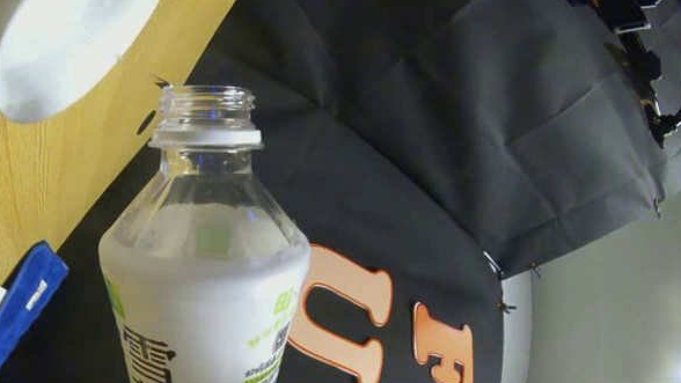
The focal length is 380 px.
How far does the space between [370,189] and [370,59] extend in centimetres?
36.9

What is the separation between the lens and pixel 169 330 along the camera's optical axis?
0.07 m

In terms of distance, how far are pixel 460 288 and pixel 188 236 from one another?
1.19m

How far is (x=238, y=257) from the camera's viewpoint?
7.1 cm

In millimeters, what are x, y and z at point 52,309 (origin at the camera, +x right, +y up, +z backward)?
(-392, -188, -385)

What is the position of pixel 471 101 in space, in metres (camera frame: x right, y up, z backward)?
(0.373, 0.271, -0.944)

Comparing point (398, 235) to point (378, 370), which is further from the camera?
point (398, 235)

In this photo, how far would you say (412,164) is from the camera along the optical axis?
109.4cm

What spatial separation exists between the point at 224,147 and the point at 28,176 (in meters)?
0.27

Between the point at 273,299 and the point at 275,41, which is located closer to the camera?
the point at 273,299

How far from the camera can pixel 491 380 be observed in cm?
108.1

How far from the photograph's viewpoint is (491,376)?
1087 mm

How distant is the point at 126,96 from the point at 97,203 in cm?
25.5

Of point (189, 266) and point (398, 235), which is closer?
point (189, 266)

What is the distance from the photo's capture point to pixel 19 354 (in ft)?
1.04

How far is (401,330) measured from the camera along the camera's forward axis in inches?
32.16

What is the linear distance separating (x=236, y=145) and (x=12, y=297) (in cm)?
40.1

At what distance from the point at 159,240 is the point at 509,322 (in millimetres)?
1633

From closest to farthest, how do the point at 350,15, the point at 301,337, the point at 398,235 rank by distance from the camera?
the point at 301,337 → the point at 350,15 → the point at 398,235

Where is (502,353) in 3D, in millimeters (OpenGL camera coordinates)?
(684, -635, -1220)

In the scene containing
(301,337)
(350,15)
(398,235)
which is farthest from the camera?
(398,235)

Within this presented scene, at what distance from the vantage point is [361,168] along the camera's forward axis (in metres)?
1.01

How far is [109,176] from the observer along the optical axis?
530 mm
